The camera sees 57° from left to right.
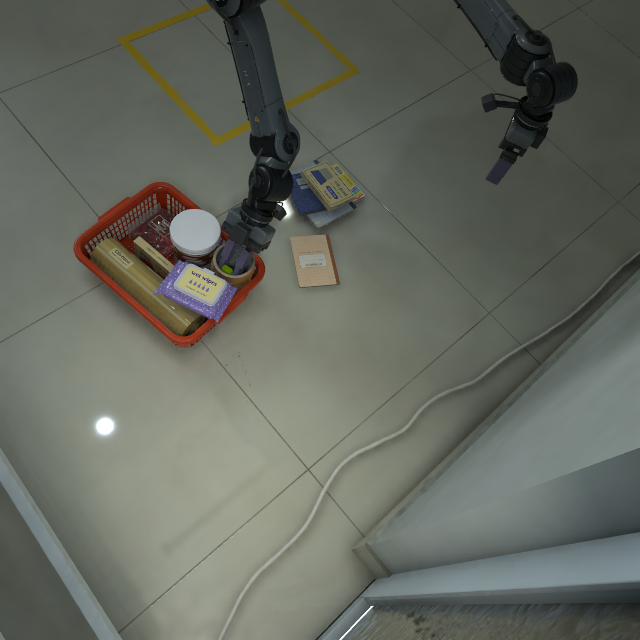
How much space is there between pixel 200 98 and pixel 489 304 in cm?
93.5

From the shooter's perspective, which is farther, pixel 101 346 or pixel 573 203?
pixel 573 203

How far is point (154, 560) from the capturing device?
1088 millimetres

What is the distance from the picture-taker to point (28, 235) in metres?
1.325

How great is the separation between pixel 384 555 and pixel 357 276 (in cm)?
65.5

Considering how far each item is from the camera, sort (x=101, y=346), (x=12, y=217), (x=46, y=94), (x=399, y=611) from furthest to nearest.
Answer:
(x=46, y=94) → (x=12, y=217) → (x=101, y=346) → (x=399, y=611)

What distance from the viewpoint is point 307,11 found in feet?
5.963

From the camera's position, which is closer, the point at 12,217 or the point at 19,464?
the point at 19,464

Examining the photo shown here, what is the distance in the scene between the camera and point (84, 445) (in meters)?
1.153

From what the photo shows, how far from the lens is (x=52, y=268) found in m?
1.301

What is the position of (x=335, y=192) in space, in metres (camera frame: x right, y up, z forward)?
(0.039, 0.320, 1.482)

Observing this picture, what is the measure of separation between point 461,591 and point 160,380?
0.769 meters

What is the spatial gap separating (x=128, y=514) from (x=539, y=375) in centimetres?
89.1

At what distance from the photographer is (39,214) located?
4.438 ft

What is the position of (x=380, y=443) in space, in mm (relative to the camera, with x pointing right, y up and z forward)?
(128, -262, 1254)

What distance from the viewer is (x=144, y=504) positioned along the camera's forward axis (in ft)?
3.696

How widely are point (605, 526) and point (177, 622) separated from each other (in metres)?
0.829

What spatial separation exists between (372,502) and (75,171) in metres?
1.029

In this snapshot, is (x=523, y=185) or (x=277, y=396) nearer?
(x=277, y=396)

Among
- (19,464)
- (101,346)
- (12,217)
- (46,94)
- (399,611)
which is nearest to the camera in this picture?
(399,611)

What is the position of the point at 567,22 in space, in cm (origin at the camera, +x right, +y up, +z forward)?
(85.1, 102.2, 203.3)

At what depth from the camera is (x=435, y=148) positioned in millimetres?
1665

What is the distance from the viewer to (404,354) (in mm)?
1365
